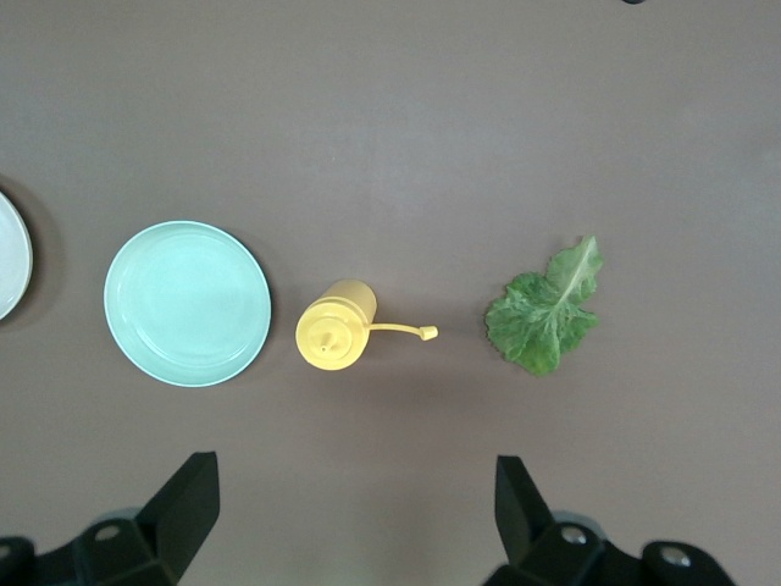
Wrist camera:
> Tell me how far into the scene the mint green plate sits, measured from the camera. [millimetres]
Measured from the camera, the mint green plate is 569 mm away.
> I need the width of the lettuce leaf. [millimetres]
The lettuce leaf measures 105 mm across.
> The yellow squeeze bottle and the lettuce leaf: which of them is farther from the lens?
When the yellow squeeze bottle and the lettuce leaf are compared by camera distance, the farther is the lettuce leaf.
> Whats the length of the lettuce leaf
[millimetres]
Lengthwise, the lettuce leaf comes in at around 164 mm.
